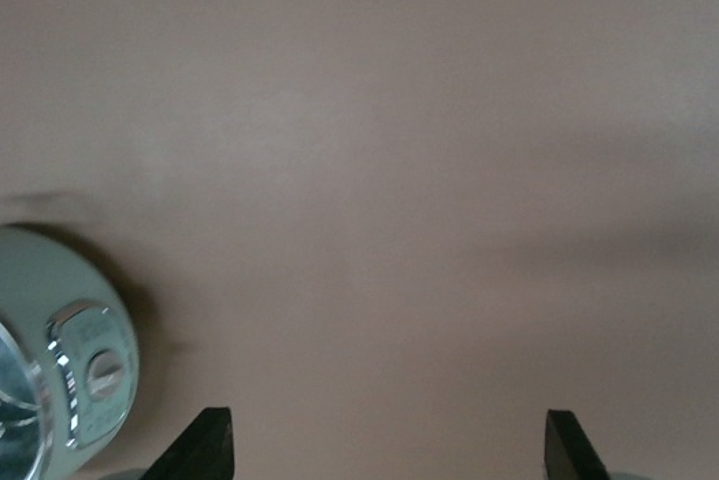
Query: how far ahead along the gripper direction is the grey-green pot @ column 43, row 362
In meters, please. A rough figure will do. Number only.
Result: 0.23
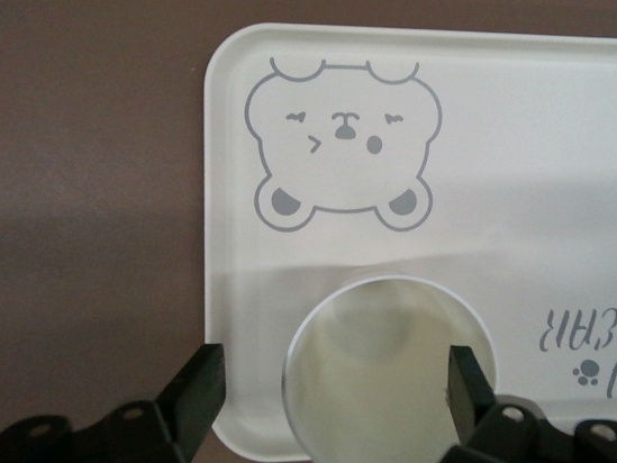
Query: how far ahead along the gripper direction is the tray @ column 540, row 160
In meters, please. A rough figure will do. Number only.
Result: 0.08
